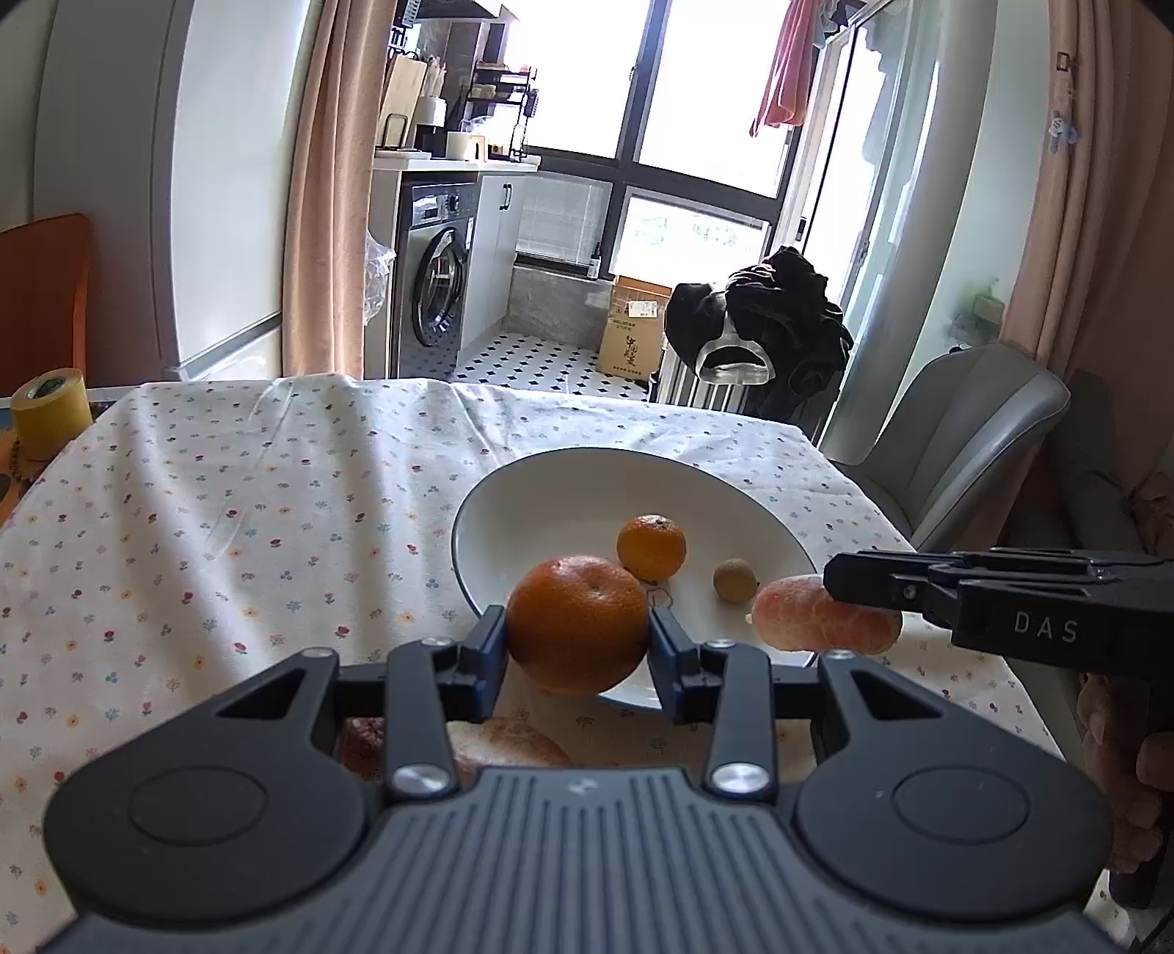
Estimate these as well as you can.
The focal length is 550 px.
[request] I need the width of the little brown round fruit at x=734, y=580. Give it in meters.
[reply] 0.026 m.
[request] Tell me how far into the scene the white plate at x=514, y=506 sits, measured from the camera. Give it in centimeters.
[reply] 32.1 cm.
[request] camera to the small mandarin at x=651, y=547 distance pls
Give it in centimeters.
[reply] 30.6 cm.
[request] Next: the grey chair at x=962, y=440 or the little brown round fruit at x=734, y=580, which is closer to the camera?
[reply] The little brown round fruit.
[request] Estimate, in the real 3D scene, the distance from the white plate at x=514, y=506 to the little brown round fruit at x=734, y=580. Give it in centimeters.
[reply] 13.7 cm.
